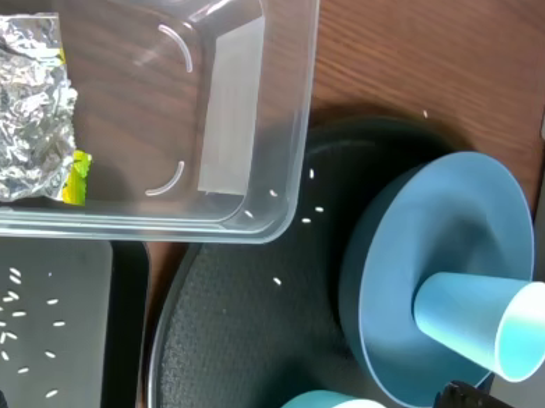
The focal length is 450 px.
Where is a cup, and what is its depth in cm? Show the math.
Location: (487, 315)
Opposite edges: (479, 364), (490, 277)
Span in the image = sqrt((490 - 479)^2 + (364 - 277)^2) = 88 px
Physical span: about 6.7 cm
Depth = focal length * physical span / span in the image = 450 * 6.7 / 88 = 34.3 cm
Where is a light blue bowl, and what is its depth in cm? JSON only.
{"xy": [446, 220], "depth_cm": 39.5}
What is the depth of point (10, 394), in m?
0.254
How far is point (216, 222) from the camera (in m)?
0.205
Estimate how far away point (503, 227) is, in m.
0.391
